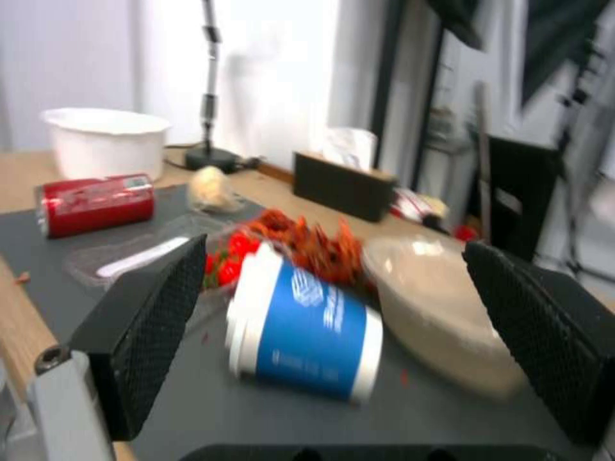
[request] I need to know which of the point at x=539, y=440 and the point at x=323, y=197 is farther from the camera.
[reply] point at x=323, y=197
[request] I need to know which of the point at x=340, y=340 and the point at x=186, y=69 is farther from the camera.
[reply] point at x=186, y=69
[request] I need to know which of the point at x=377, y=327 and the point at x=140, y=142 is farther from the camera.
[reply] point at x=140, y=142
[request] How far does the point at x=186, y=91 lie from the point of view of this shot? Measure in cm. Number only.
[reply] 109.2
